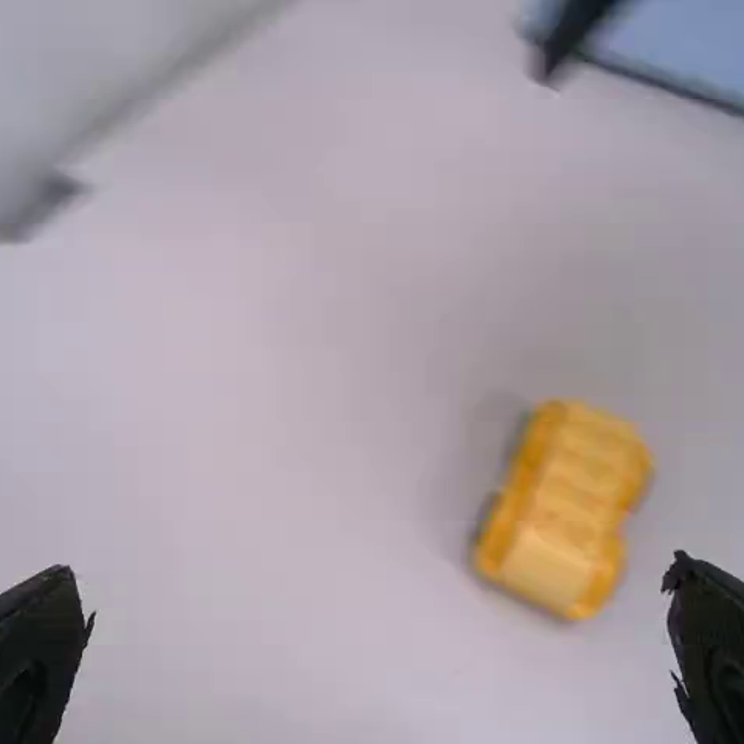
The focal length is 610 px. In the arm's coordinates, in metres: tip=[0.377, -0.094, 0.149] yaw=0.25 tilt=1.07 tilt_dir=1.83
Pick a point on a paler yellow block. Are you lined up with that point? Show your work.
Paler yellow block: at (549, 543)
Spot straight below the gripper: (383, 724)
Error right in the image ≈ 0.071 m
Error up in the image ≈ 0.064 m
Image right, in the arm's axes = (cos(yaw), sin(yaw)) = (cos(0.25), sin(0.25)) = (0.969, 0.247)
Image up, in the arm's axes = (-sin(yaw), cos(yaw)) = (-0.247, 0.969)
Move = error right · image right + error up · image up = 0.071 · (0.969, 0.247) + 0.064 · (-0.247, 0.969) = (0.053, 0.080) m
Target = tip + move = (0.377, -0.094) + (0.053, 0.080) = (0.430, -0.014) m
Distance to move = √(0.053² + 0.080²) = 0.096 m
Lined up (within 0.02 m)? 0.096 ≥ 0.02, so no
